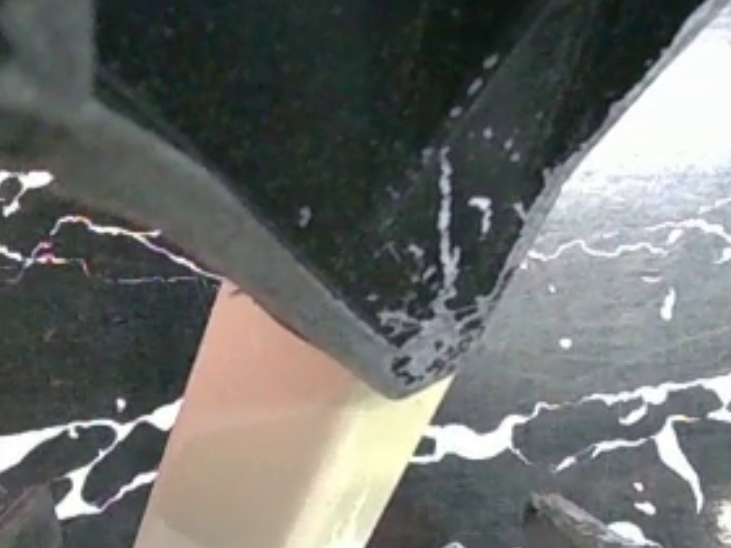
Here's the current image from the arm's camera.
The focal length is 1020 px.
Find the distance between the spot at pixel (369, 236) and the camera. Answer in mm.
About 81 millimetres
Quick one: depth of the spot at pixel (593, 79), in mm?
About 90 millimetres
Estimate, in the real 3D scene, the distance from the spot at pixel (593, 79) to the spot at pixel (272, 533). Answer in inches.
About 2.7 inches
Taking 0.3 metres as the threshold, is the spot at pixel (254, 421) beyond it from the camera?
No
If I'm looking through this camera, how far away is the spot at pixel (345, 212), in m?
About 0.077 metres
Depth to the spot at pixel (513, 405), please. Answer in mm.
About 253 millimetres
